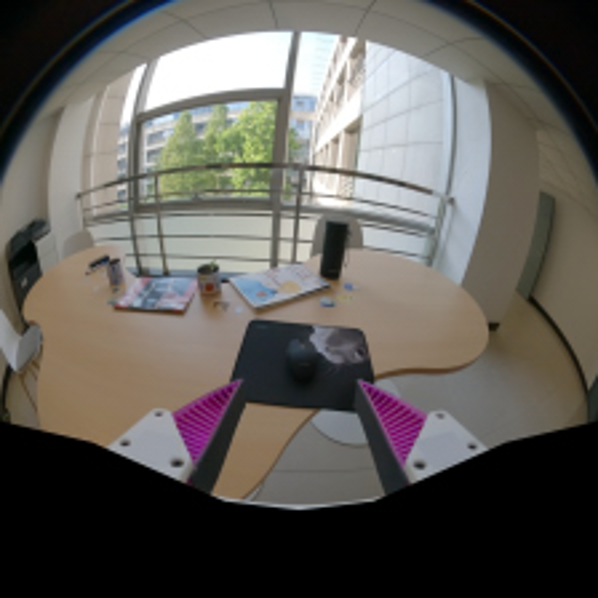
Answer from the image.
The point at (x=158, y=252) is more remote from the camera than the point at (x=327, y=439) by 1.0 m.
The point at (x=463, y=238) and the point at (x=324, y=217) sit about 1.2 m from each other.
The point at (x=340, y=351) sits 0.5 m from the camera.
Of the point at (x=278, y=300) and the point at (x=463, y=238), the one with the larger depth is the point at (x=463, y=238).
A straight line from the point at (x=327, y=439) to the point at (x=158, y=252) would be 2.2 m long.
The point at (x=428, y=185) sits 2.0 m from the camera.
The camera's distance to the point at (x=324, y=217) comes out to 1.5 m.
